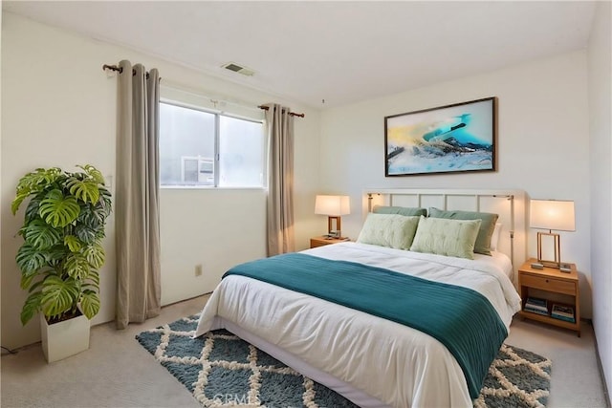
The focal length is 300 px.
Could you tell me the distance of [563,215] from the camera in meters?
2.49

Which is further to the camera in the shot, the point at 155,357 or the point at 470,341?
the point at 155,357

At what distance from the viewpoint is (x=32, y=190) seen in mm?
2027

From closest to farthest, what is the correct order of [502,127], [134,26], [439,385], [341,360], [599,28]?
[439,385] < [341,360] < [599,28] < [134,26] < [502,127]

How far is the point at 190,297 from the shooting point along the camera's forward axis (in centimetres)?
322

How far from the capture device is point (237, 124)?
12.1 ft

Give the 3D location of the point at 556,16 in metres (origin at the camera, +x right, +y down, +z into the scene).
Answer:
(1.80, -1.35, 2.15)

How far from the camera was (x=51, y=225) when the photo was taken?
2.03 metres

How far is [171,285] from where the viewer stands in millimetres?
3055

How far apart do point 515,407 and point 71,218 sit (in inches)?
115

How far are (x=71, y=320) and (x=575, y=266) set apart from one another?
411cm

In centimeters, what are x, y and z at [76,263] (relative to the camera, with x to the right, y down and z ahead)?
(-163, 42, 212)

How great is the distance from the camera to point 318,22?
2.24m

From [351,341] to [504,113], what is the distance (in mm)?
2849

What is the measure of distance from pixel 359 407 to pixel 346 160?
3263 mm

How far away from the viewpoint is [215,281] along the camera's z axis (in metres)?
3.45

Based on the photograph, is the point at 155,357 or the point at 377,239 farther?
the point at 377,239

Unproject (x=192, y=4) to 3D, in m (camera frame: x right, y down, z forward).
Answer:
(-0.77, -1.36, 2.04)

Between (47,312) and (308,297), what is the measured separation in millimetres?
1752

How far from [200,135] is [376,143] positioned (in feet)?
7.34

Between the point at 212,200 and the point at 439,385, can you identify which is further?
the point at 212,200

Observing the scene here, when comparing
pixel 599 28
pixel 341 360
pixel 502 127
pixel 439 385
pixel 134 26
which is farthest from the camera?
pixel 502 127

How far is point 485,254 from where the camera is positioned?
2764 millimetres
